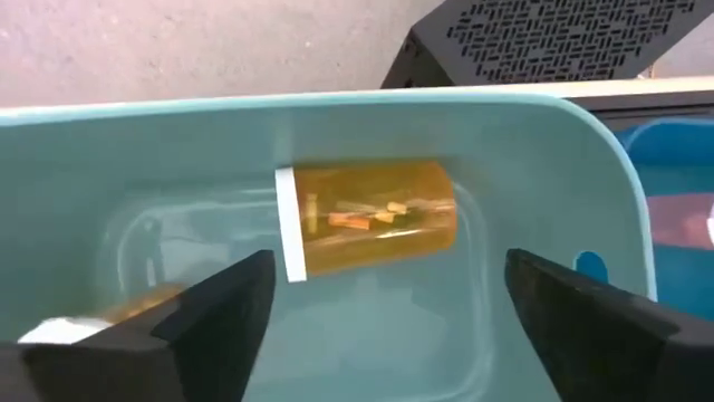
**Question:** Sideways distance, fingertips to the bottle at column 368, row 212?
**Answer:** 7 millimeters to the left

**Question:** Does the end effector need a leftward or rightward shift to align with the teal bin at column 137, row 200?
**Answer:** Left

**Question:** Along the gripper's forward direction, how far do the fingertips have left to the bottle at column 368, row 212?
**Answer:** 34 millimeters

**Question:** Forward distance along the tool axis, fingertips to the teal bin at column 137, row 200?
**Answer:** 48 millimeters

